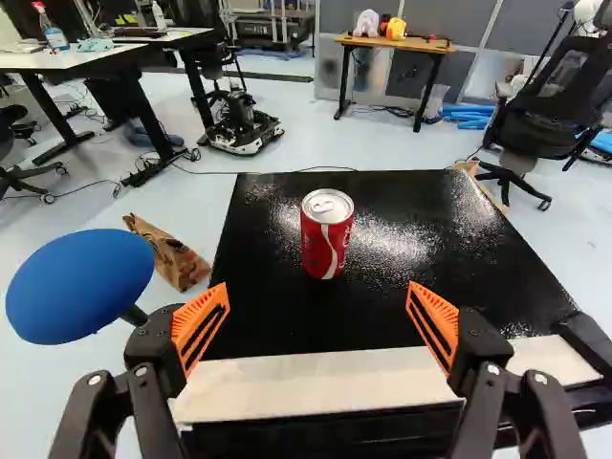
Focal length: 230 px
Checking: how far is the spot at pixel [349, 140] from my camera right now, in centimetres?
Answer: 226.3 cm
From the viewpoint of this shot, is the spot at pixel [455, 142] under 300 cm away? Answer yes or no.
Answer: yes
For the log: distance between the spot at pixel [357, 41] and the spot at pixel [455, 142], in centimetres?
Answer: 132.7 cm
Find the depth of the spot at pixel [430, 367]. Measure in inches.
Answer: 9.1 in
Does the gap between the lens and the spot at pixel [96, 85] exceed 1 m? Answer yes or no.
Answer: yes
